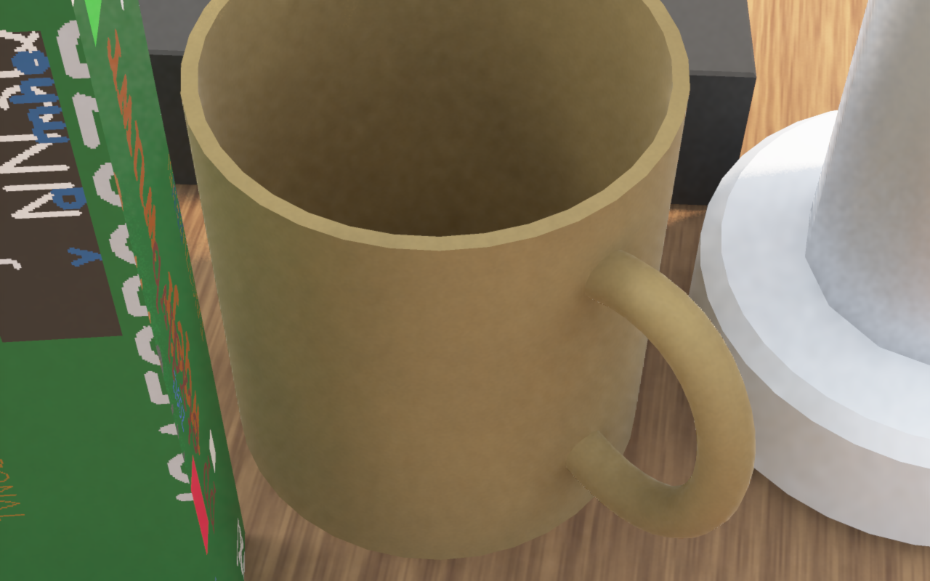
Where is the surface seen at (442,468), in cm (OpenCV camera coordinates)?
(-0.4, 3.4, 28.0)

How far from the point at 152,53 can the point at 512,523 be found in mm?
138

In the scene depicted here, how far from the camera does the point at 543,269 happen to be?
24.2 cm

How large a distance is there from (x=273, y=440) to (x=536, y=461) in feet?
0.177

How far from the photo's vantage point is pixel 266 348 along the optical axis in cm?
27.2

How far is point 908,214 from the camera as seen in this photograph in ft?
0.897

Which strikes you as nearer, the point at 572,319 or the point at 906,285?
the point at 572,319

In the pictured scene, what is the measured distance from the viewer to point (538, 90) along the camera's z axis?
0.315 metres

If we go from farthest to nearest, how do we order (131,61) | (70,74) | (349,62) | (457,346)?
(349,62)
(457,346)
(131,61)
(70,74)

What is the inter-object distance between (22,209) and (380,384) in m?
0.095

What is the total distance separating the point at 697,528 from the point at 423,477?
2.08 inches

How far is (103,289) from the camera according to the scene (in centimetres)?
19.1

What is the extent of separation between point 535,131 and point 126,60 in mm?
148

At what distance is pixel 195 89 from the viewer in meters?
0.256

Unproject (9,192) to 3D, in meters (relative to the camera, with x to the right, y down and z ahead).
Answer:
(-0.054, -0.012, 0.176)

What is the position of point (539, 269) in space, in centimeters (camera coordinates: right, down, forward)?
(1.2, -0.3, 24.2)

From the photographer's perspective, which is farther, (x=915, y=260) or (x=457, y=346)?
(x=915, y=260)

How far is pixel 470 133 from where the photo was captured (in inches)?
13.08

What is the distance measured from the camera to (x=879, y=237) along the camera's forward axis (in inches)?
11.14

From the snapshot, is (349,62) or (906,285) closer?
(906,285)

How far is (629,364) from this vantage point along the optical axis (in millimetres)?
291

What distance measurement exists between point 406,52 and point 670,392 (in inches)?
3.81

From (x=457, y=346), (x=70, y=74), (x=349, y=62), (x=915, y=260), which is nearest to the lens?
(x=70, y=74)
